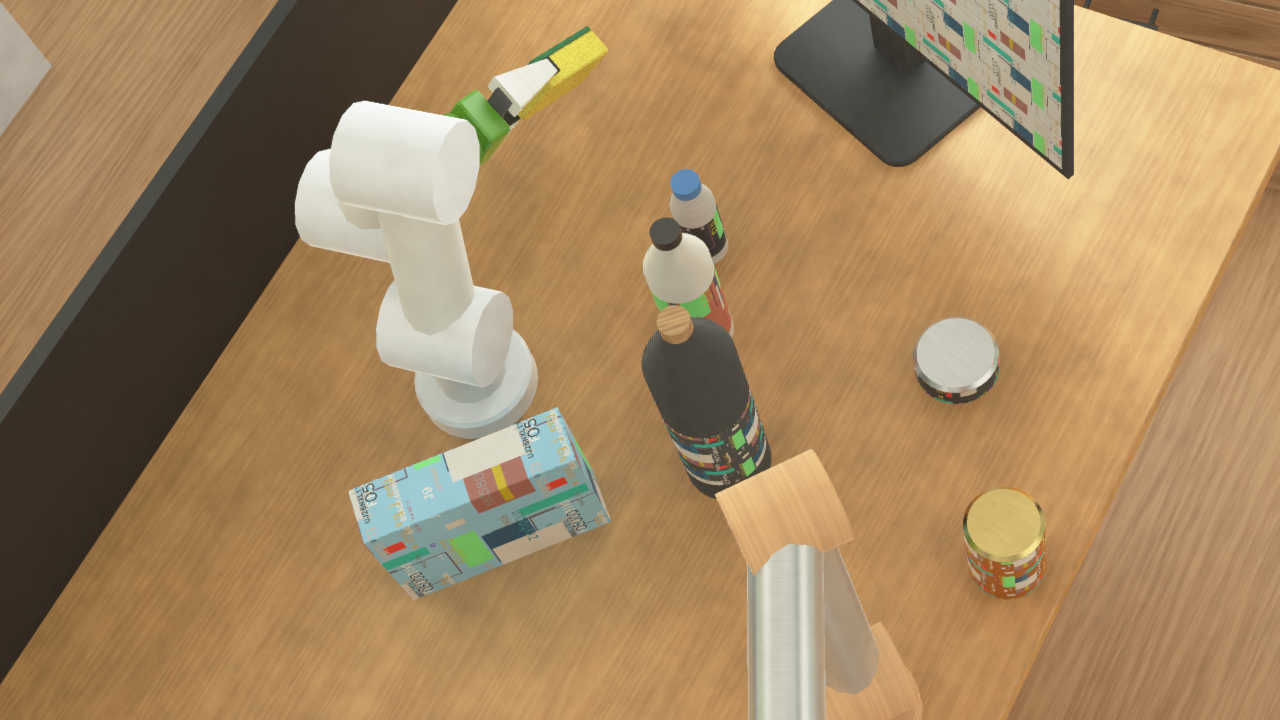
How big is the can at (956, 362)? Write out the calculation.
True size ≈ 8.9 cm
Edges: (956, 317), (956, 403)
Size in the image = 403 − 317 = 86 px
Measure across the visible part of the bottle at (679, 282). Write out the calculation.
True size ≈ 6.6 cm
Edges: (651, 292), (715, 270)
Size in the image = √((715 − 651)² + (292 − 270)²) = 68 px
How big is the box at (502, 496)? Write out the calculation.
True size ≈ 22.3 cm
Edges: (369, 550), (587, 463)
Size in the image = √((587 − 369)² + (550 − 463)²) = 235 px
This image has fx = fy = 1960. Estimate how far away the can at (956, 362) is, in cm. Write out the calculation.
Depth = focal length × true size / size in the image = 1960 × 8.9 / 86 = 202.8 cm
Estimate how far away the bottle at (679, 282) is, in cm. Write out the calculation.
Depth = focal length × true size / size in the image = 1960 × 6.6 / 68 = 190.2 cm
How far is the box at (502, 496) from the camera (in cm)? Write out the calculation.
Depth = focal length × true size / size in the image = 1960 × 22.3 / 235 = 186.0 cm
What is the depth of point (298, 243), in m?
2.211
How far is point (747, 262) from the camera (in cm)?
208.6
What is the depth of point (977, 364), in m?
1.944
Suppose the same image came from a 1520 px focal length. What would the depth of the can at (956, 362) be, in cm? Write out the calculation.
Depth = focal length × true size / size in the image = 1520 × 8.9 / 86 = 157.3 cm
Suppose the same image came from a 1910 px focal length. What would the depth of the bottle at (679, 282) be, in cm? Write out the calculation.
Depth = focal length × true size / size in the image = 1910 × 6.6 / 68 = 185.4 cm
